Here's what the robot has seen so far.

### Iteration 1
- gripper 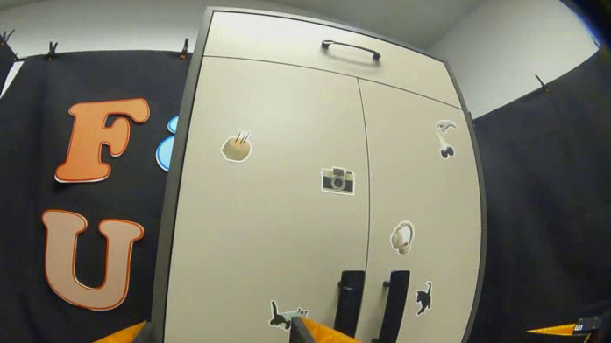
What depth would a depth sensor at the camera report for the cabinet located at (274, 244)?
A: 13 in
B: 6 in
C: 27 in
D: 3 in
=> A
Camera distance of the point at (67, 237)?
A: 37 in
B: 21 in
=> B
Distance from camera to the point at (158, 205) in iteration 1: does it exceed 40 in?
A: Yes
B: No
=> B
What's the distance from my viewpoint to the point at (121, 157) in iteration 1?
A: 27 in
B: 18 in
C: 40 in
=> A

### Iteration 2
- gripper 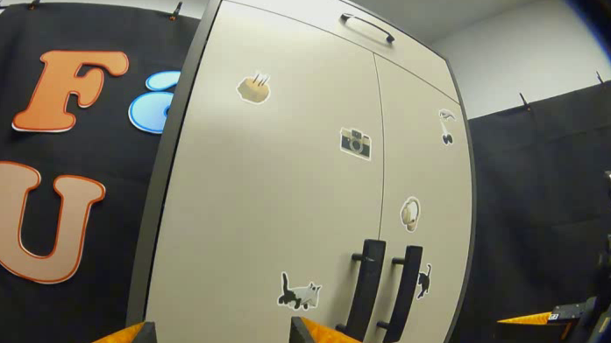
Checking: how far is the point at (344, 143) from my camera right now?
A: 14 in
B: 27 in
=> A
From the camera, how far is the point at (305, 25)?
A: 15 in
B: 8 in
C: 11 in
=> A

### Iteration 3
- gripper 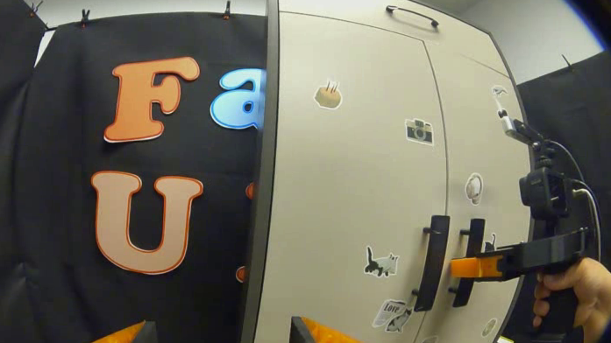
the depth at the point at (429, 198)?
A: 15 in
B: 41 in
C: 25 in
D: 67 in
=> A
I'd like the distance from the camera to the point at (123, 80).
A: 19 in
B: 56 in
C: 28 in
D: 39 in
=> C
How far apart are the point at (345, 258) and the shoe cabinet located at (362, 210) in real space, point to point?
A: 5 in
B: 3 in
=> B
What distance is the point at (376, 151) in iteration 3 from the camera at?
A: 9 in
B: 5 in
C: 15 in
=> C
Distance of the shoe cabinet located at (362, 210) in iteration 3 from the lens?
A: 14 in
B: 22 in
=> A

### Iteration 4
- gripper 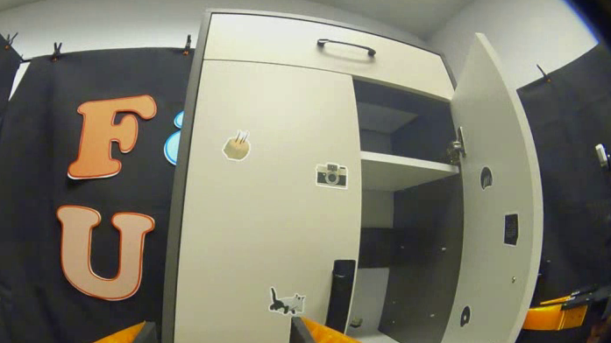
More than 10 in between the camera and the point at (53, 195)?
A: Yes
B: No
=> A
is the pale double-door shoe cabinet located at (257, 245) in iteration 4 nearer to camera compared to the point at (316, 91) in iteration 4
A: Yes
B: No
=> A
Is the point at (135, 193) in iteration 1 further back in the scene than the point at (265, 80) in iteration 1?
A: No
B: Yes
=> B

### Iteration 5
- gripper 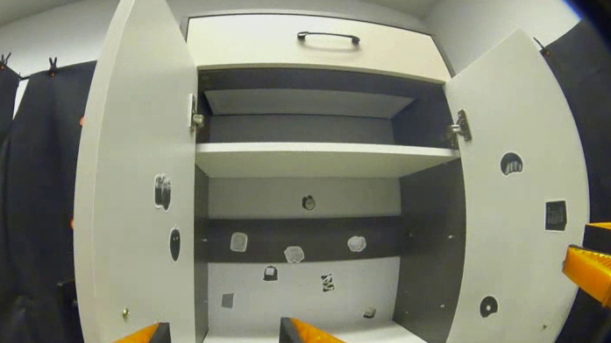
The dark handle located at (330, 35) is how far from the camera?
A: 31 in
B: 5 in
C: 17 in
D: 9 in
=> D
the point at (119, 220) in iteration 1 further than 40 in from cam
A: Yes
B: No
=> B
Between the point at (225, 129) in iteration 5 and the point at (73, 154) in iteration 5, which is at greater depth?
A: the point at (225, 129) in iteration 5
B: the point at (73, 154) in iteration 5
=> B
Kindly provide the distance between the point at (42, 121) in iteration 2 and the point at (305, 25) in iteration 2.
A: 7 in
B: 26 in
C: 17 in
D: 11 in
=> B
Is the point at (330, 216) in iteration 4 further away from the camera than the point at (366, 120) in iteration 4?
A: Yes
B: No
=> B
